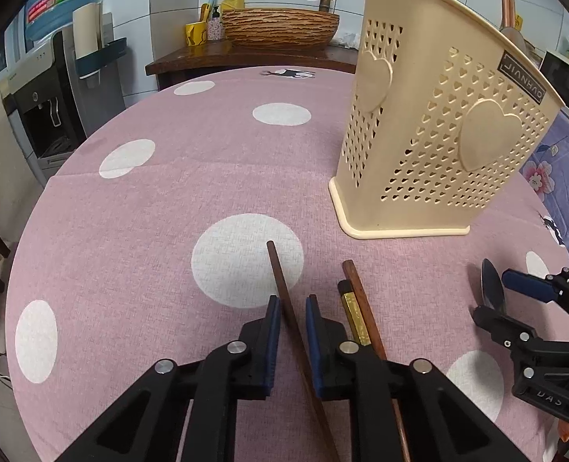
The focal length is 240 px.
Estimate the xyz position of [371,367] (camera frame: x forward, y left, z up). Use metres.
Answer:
(0.064, -0.028, -0.044)

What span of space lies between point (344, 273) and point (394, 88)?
0.110 metres

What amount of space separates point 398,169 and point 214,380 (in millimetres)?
128

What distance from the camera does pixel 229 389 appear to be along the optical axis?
0.057 metres

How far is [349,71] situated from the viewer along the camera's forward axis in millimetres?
539

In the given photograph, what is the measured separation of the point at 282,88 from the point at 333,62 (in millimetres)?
333

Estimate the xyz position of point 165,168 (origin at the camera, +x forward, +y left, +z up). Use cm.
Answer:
(19.9, 11.2, 6.0)

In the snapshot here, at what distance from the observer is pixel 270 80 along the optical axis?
0.356 m

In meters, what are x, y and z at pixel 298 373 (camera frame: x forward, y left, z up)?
(0.107, -0.007, -0.073)

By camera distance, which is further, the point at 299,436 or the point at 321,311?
the point at 321,311

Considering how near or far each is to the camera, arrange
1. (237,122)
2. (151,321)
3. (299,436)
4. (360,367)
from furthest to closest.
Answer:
(237,122)
(151,321)
(299,436)
(360,367)

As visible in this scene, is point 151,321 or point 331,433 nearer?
point 331,433

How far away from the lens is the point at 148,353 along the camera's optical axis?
0.346 ft

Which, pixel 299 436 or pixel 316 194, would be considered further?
pixel 316 194

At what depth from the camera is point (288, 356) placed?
0.113m

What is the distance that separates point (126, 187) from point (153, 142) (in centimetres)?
7.4

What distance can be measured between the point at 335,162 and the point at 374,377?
19.1 centimetres

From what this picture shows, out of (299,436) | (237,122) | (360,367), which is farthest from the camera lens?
(237,122)

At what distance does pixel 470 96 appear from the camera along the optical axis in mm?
71

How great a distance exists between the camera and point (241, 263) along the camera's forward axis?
145 millimetres

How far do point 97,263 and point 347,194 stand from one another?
19.0 cm

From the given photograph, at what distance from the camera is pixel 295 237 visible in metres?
0.160

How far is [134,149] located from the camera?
219 mm
